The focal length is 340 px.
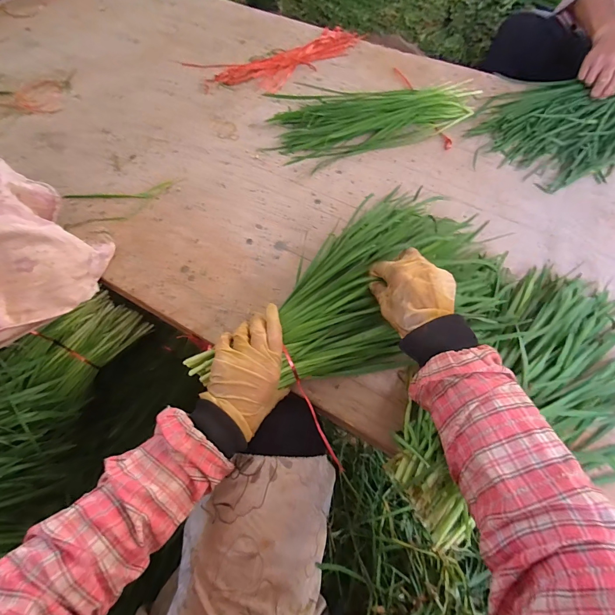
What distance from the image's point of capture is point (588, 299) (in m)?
0.515

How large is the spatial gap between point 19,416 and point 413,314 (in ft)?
1.853

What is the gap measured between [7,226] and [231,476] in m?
0.435

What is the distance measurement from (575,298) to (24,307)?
80.2 cm

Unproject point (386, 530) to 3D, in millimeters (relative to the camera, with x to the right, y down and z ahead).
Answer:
(145, 410, 617)

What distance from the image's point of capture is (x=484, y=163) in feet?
2.220

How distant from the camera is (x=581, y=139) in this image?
0.671 meters

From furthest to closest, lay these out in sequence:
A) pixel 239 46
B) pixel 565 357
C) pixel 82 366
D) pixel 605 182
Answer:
pixel 239 46, pixel 605 182, pixel 82 366, pixel 565 357

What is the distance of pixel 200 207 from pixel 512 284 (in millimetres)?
558

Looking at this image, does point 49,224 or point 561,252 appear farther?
point 561,252

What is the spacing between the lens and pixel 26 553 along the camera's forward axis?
0.256 metres

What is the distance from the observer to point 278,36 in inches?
35.26

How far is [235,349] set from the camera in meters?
0.398

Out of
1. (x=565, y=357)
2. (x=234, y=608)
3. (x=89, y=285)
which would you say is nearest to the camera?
(x=234, y=608)

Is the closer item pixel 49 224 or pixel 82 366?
pixel 49 224

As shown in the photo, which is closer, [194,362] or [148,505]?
[148,505]

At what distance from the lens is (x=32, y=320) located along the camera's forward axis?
0.467 meters

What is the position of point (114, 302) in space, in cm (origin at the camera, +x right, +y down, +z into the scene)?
(-35.4, -0.8, 61.8)

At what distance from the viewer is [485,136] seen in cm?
69.9

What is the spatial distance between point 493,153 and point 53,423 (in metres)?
0.939

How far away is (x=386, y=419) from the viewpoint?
1.492 ft

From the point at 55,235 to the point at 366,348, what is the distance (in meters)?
0.473

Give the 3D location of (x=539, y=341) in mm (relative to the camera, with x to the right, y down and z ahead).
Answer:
(316, 47, 459)
